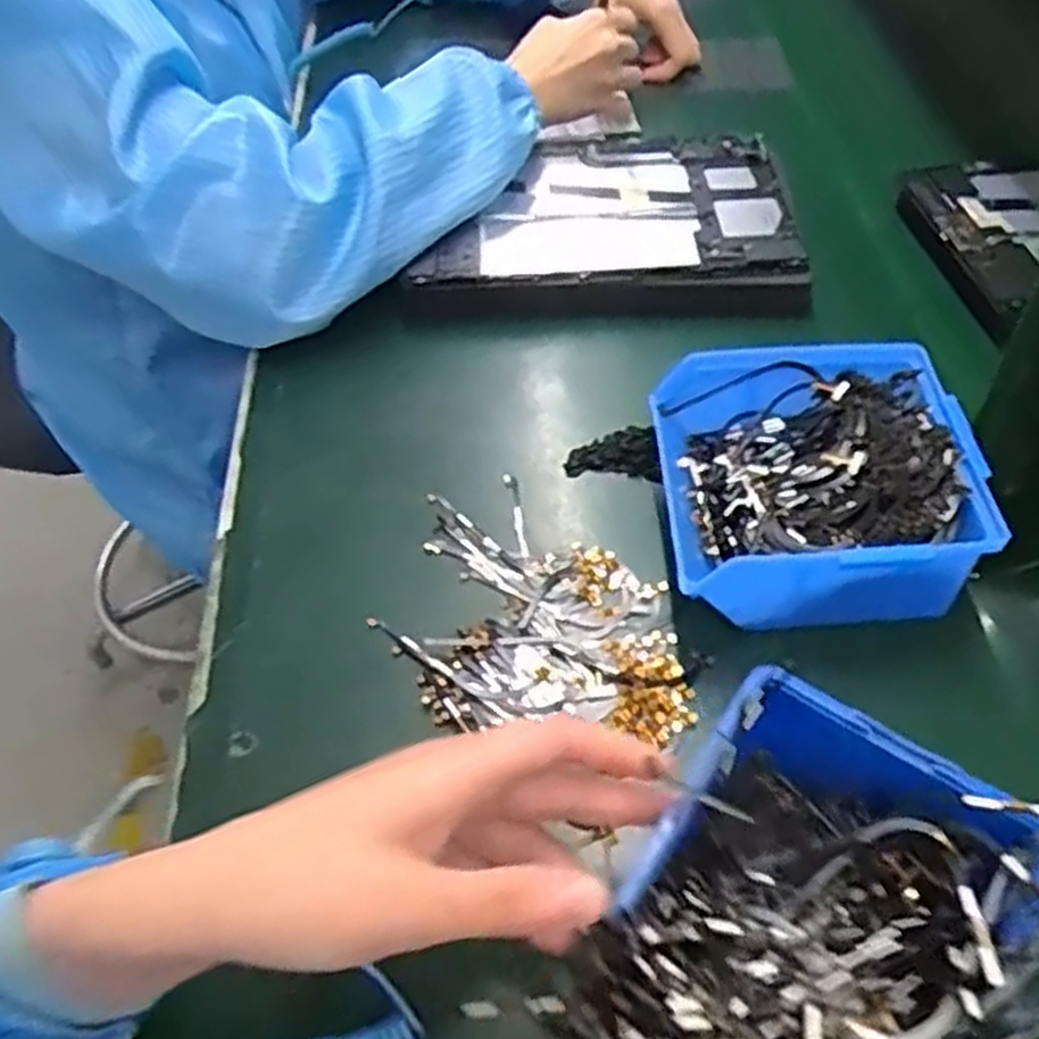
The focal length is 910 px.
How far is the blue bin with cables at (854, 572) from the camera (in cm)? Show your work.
Edges: (662, 495), (993, 497)
Real size ~ 15.6 cm
Size in pixels = sqrt((993 - 662)**2 + (497 - 495)**2) = 331 px
Depth = focal length * real size / size in pixels = 910 * 15.6 / 331 = 42.9 cm
